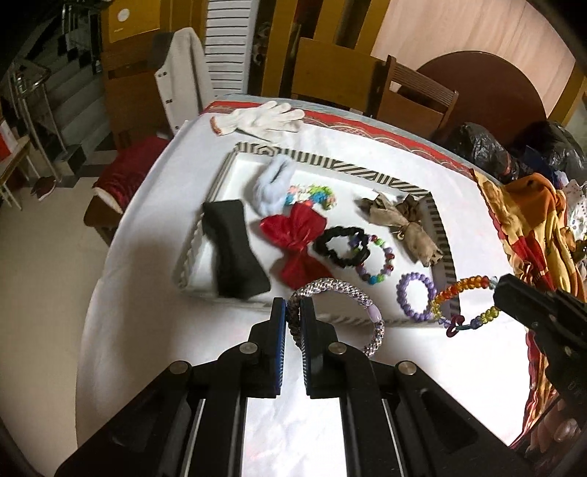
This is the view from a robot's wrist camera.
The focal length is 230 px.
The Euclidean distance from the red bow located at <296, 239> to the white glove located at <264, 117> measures 29.0 cm.
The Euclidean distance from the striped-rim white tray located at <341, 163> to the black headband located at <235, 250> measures 20.7 cm.
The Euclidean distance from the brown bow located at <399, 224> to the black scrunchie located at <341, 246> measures 9.3 cm.
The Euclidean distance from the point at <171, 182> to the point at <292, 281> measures 22.8 cm.
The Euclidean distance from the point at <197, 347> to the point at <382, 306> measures 21.1 cm.
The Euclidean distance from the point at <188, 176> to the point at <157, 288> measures 17.3 cm.
